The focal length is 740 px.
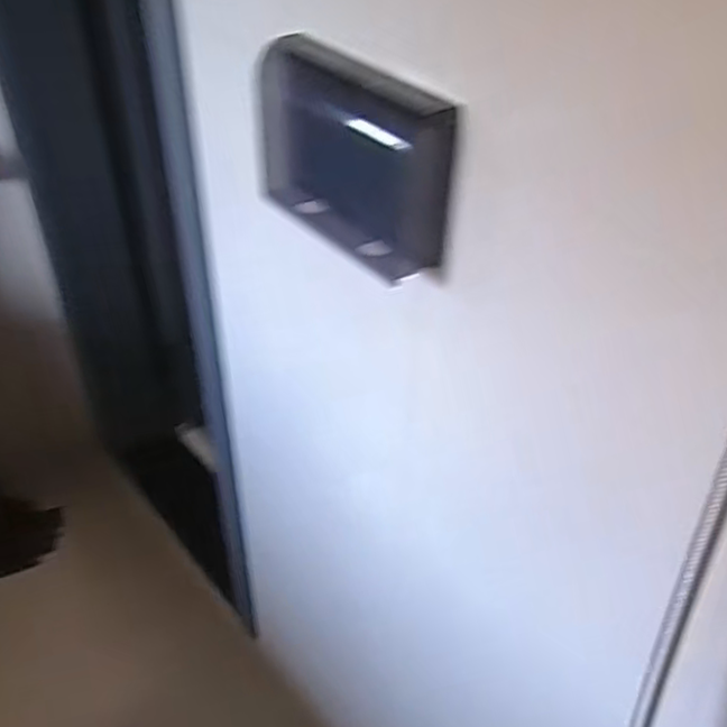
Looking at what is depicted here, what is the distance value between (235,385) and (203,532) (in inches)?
34.47

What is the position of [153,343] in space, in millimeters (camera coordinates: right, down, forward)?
(-482, -32, 1767)

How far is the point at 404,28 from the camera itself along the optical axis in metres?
0.857

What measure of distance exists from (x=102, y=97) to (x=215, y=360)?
29.34 inches

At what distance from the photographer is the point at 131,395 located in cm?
176.7

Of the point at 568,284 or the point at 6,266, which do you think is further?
the point at 6,266

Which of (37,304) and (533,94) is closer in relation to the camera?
(533,94)

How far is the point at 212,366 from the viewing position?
1.079m

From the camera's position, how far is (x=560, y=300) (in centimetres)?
90.5

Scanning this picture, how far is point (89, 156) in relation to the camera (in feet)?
5.186

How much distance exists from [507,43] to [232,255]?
0.393 m

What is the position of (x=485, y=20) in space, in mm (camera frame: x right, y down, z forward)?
(131, -353, 853)

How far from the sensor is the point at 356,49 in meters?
0.859

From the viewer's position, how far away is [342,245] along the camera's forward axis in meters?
0.627

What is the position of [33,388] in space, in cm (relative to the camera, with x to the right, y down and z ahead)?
(-73.8, 6.9, 171.4)

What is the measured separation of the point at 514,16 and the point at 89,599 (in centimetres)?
149.9

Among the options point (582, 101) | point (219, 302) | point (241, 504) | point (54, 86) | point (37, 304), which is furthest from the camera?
point (37, 304)

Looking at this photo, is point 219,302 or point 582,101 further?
point 219,302

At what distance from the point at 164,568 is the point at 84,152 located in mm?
904

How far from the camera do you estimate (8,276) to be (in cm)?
163.8

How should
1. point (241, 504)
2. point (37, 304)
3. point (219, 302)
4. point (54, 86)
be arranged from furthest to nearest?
1. point (37, 304)
2. point (54, 86)
3. point (241, 504)
4. point (219, 302)

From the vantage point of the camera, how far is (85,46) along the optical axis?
1492 millimetres

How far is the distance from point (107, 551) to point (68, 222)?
0.734m
